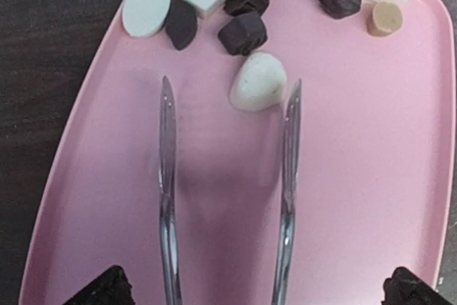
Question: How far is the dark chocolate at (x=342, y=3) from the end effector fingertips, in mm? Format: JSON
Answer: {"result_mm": 166}

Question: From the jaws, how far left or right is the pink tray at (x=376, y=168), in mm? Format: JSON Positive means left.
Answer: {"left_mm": -69}

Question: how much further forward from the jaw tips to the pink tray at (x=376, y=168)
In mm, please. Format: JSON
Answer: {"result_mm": 92}

